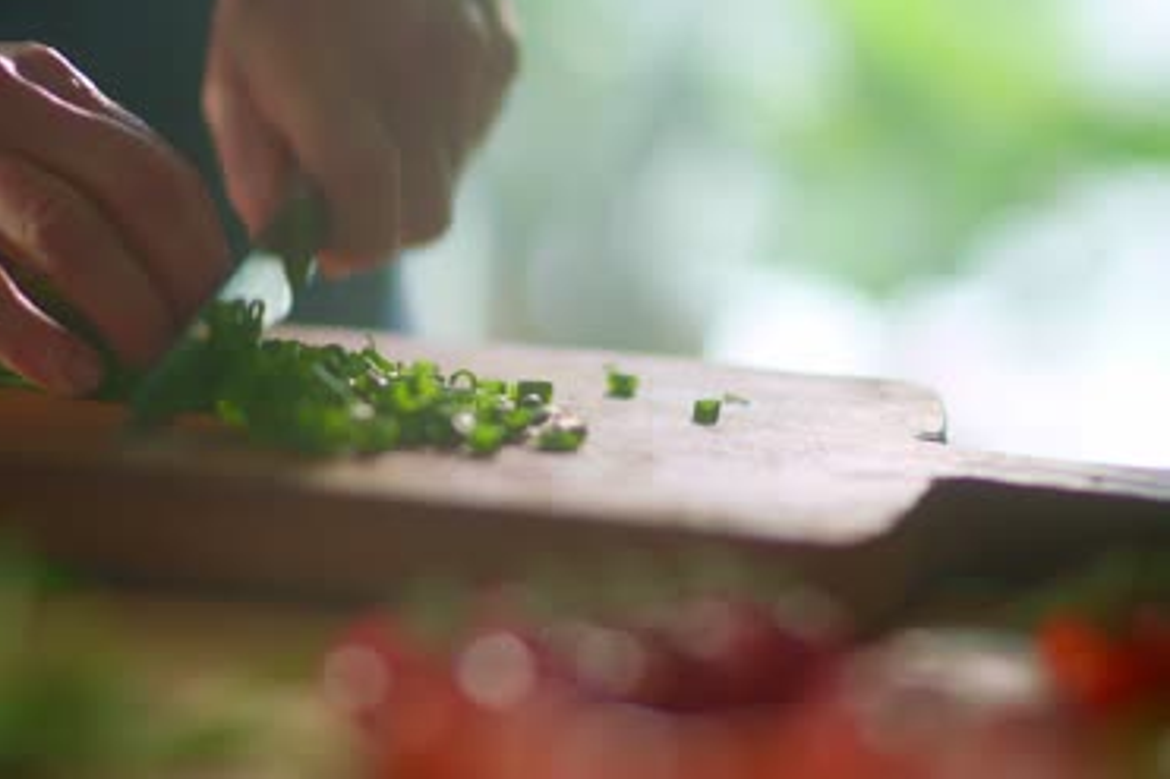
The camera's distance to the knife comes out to 92.6 centimetres.
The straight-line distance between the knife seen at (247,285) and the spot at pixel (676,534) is 20.7 centimetres.
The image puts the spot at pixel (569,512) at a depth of 77.8 centimetres.
